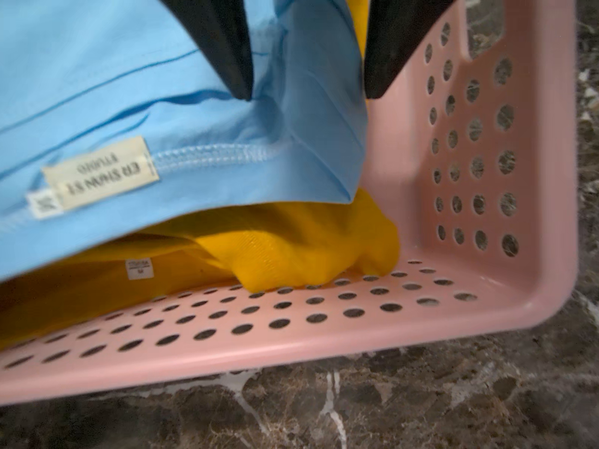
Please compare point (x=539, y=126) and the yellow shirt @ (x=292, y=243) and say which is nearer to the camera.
point (x=539, y=126)

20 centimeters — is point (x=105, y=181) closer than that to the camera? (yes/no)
yes

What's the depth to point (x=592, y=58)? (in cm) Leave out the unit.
15.2

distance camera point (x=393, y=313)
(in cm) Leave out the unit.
9.2

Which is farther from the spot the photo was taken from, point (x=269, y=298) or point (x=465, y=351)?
point (x=465, y=351)

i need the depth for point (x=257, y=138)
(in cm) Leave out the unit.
9.6

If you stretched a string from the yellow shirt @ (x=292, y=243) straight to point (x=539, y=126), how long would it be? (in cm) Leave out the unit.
9.7

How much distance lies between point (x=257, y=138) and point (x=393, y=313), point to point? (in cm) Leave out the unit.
8.0

